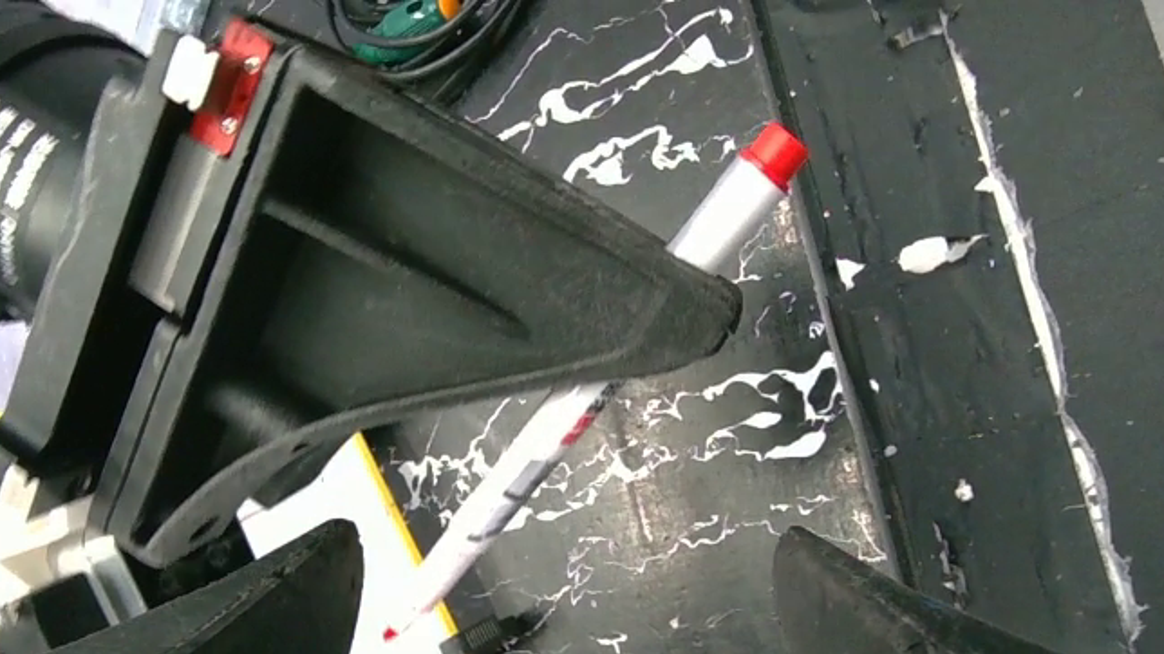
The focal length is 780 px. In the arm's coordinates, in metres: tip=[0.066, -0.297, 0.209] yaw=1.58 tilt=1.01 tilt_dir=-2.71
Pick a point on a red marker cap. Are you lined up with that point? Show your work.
Red marker cap: at (779, 154)
Spot straight below the gripper: (835, 490)
Error right in the image ≈ 0.042 m, after correcting for the viewing angle (in raw pixels, the point is left of the landing spot)
Error up in the image ≈ 0.065 m
Image right, in the arm's axes = (cos(yaw), sin(yaw)) = (cos(1.58), sin(1.58)) = (-0.009, 1.000)
Image up, in the arm's axes = (-sin(yaw), cos(yaw)) = (-1.000, -0.009)
Move = error right × image right + error up × image up = 0.042 × (-0.009, 1.000) + 0.065 × (-1.000, -0.009) = (-0.065, 0.041) m
New position = tip + move = (0.066, -0.297) + (-0.065, 0.041) = (0.001, -0.256) m
Distance to move = √((-0.065)² + 0.041²) = 0.077 m
Lined up (within 0.02 m)? 0.077 ≥ 0.02, so no
